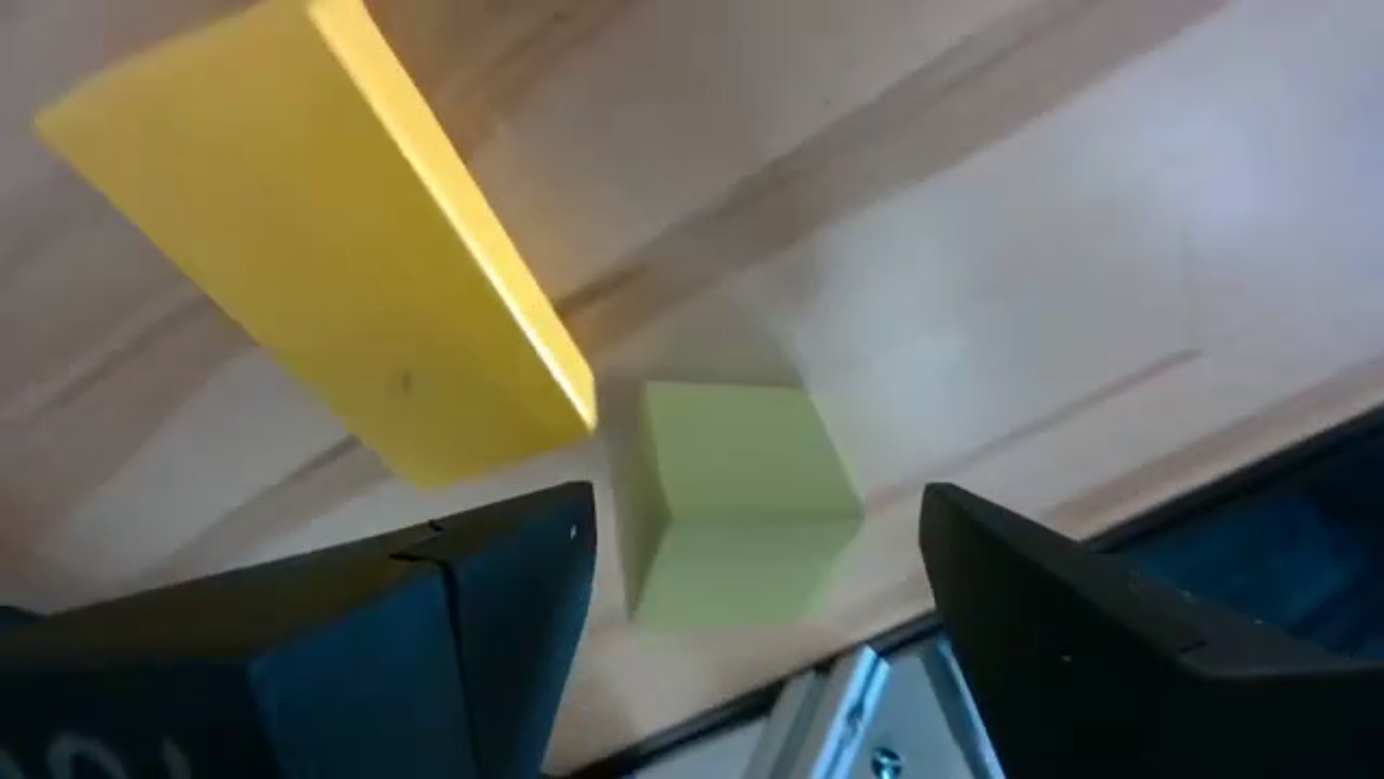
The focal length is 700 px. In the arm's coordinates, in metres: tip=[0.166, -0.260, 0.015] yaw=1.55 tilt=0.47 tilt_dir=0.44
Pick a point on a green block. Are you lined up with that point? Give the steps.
Green block: at (729, 503)
Going straight down, the gripper lands at: (763, 519)
Offset right in the picture ≈ -0.007 m
Offset up in the picture ≈ 0.015 m
Picture right, in the arm's axes = (cos(yaw), sin(yaw)) = (cos(1.55), sin(1.55)) = (0.021, 1.000)
Picture up, in the arm's axes = (-sin(yaw), cos(yaw)) = (-1.000, 0.021)
Move = offset right * picture right + offset up * picture up = -0.007 * (0.021, 1.000) + 0.015 * (-1.000, 0.021) = (-0.015, -0.007) m
Target = tip + move = (0.166, -0.260) + (-0.015, -0.007) = (0.151, -0.267) m
Length of the move = sqrt((-0.015)^2 + (-0.007)^2) = 0.017 m
Lined up (within 0.02 m)? 0.017 < 0.02, so yes
